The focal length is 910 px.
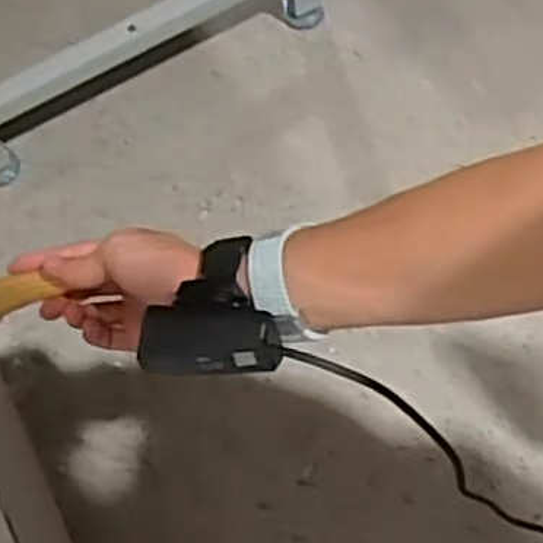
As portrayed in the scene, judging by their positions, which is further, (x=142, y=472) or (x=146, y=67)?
(x=146, y=67)

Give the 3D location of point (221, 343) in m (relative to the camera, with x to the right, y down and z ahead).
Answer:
(-0.025, 0.036, 0.451)

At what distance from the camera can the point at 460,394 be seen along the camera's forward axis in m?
0.92

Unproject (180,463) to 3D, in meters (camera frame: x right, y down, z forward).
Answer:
(-0.093, 0.194, 0.925)

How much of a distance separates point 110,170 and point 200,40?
0.21 metres

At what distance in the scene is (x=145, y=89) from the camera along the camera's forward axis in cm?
114.3

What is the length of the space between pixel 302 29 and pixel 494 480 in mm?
607

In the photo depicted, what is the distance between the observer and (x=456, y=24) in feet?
3.88

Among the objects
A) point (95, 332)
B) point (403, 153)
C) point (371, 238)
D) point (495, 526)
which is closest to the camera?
point (371, 238)

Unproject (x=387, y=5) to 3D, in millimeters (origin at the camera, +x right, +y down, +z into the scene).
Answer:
(149, -344, 1186)

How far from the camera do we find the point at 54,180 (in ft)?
3.59

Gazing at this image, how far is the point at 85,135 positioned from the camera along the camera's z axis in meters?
1.11

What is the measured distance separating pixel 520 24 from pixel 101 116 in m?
0.54

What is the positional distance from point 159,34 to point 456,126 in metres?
0.37

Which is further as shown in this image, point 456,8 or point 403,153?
point 456,8

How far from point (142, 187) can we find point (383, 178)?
28.5cm

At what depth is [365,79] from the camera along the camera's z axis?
3.727 feet

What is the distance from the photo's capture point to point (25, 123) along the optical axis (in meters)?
1.13

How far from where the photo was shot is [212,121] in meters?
1.11

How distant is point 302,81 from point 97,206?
29.5 cm

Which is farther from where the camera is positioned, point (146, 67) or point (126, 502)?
point (146, 67)

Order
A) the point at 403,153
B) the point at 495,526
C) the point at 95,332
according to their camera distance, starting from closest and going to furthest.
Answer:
the point at 95,332, the point at 495,526, the point at 403,153

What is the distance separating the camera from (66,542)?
889 millimetres
